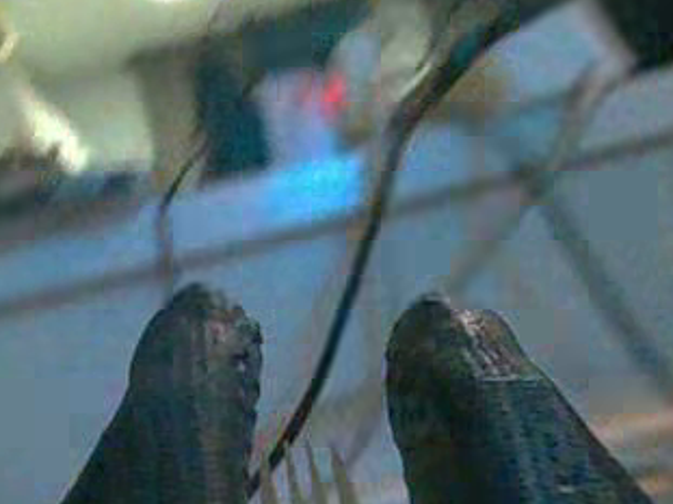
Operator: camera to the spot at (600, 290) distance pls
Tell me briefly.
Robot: Roughly 54.5 cm.
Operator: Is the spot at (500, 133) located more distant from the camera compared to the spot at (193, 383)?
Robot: Yes
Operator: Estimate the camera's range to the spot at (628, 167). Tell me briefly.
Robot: 54.5 cm from the camera.
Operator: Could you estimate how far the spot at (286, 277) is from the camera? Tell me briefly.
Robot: Depth: 51.0 cm.
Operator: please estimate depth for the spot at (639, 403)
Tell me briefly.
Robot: Roughly 55.2 cm.
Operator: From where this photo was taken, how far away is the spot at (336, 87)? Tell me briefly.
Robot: Looks like 52.3 cm.
